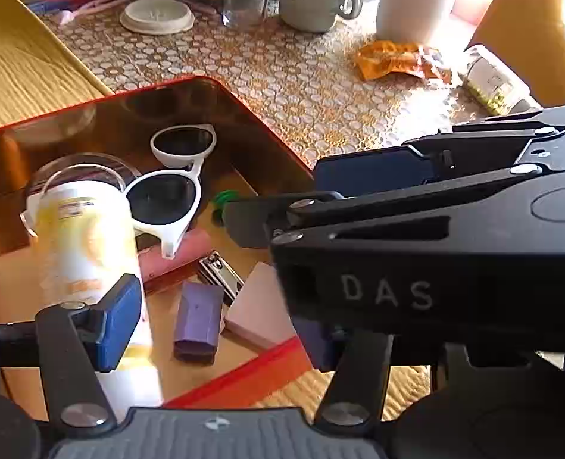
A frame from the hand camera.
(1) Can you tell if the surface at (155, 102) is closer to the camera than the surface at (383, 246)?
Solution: No
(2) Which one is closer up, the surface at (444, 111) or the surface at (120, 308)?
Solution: The surface at (120, 308)
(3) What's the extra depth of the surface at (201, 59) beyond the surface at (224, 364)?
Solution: 7.4in
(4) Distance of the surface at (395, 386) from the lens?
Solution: 9.1in
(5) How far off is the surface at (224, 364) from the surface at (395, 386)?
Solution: 3.7in
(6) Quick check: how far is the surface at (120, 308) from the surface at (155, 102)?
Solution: 7.4in
